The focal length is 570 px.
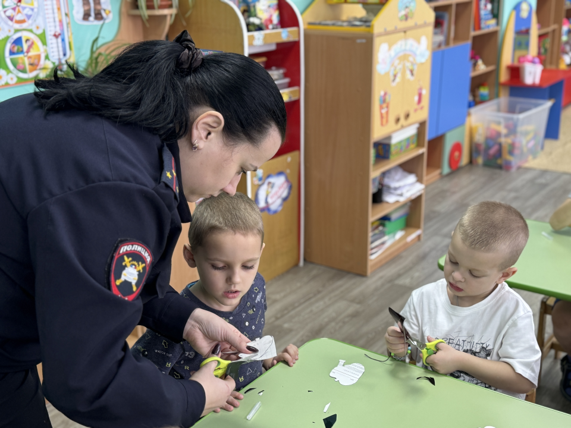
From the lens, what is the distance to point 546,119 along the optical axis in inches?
212

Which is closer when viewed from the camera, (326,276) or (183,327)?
(183,327)

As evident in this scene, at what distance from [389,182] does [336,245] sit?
54 cm

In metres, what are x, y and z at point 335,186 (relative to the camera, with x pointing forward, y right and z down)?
(3.25, 0.29, -0.16)

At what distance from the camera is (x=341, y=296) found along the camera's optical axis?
10.0 feet

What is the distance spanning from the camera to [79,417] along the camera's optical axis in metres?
0.79

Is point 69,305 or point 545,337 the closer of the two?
point 69,305

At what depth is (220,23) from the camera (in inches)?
102

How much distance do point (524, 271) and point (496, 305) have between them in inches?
16.0

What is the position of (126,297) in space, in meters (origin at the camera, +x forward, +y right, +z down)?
(0.77, -0.22, 0.11)

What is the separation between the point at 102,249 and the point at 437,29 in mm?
4367

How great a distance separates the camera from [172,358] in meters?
1.35

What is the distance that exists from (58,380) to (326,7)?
3.07 m

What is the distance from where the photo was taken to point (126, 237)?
2.49ft

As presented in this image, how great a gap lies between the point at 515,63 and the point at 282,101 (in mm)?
5354

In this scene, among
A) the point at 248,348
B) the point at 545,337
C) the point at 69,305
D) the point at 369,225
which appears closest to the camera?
the point at 69,305

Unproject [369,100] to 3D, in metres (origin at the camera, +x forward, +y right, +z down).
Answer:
(2.97, 0.44, -0.60)

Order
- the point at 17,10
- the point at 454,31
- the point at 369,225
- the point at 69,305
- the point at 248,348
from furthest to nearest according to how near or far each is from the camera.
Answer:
the point at 454,31, the point at 369,225, the point at 17,10, the point at 248,348, the point at 69,305

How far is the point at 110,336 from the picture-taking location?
29.9 inches

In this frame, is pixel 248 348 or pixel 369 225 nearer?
pixel 248 348

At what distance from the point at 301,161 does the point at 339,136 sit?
27 cm

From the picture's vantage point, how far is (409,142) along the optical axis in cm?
355

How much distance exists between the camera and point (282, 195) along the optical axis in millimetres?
3158
